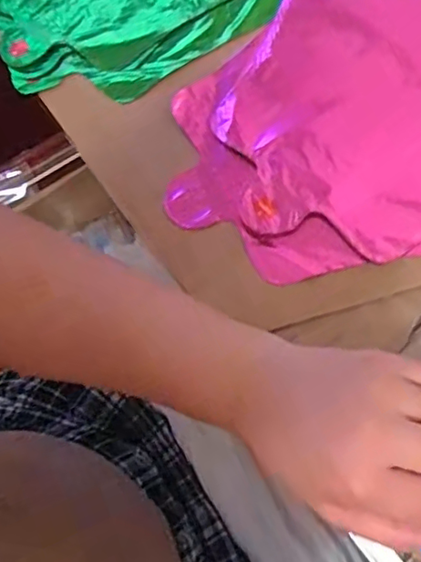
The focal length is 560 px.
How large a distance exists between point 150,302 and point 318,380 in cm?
9.7

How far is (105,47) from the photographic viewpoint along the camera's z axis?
42.9 centimetres

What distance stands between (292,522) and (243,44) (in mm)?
409

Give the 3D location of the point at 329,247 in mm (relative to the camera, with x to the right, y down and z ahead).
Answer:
(76, -22, 348)

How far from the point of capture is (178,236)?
36.7 cm

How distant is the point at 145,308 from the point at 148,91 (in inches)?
7.51

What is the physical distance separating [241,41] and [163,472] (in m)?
0.361

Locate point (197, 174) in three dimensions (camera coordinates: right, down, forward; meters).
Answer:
(-0.009, -0.073, 0.374)

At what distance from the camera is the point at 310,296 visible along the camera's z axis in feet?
1.124

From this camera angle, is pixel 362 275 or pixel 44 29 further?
pixel 44 29

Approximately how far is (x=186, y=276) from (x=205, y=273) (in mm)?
13

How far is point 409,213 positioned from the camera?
0.349 metres

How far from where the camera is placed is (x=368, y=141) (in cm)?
37.5

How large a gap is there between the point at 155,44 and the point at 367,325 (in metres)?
0.268

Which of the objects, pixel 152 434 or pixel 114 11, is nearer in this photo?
pixel 114 11

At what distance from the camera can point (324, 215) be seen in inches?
13.95

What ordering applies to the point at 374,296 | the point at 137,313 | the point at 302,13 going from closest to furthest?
the point at 137,313
the point at 374,296
the point at 302,13

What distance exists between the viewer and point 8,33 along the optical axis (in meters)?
0.441

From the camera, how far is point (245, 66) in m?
0.408

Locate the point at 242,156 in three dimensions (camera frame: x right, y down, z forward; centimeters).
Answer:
(2.2, -8.5, 37.3)

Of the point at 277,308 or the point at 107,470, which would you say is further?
the point at 107,470

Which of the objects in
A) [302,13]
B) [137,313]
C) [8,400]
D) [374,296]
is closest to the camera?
[137,313]

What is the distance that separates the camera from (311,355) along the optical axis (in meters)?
0.289
